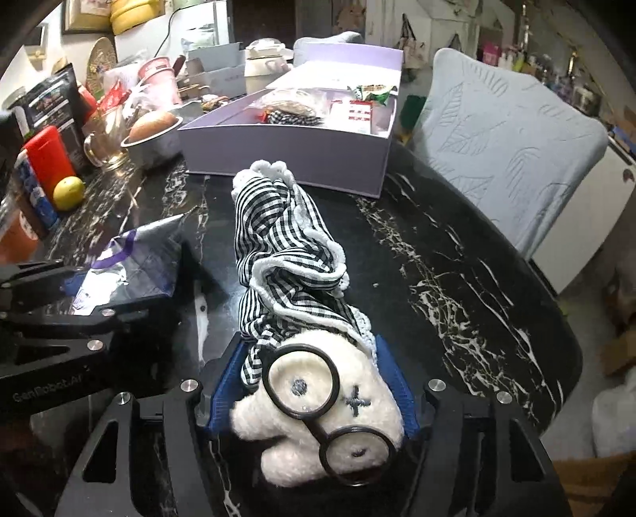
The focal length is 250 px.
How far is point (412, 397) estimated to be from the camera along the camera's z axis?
2.76 inches

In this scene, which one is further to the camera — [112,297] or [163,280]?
[163,280]

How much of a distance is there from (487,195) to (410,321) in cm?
40.0

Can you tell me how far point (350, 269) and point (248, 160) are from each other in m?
0.149

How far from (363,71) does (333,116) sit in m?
0.236

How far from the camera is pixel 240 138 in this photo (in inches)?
7.75

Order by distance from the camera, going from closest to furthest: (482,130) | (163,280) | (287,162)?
(163,280), (287,162), (482,130)

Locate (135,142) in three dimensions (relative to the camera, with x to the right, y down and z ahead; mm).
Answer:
(-232, -169, 223)

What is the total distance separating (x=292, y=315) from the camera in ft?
0.299

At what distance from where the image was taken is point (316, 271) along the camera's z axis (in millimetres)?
97

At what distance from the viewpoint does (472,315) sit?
13.3 centimetres

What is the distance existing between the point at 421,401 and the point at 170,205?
25.2 cm

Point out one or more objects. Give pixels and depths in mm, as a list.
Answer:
- grey padded chair (505, 151): 315 mm
- black-and-white checked dress (282, 255): 97 mm

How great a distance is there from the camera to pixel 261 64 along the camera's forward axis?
36.1 cm

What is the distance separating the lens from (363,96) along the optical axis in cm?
28.5

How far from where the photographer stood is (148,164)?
0.254 m

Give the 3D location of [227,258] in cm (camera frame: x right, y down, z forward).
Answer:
(-6.0, -0.9, 16.3)

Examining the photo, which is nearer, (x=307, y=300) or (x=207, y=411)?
(x=207, y=411)
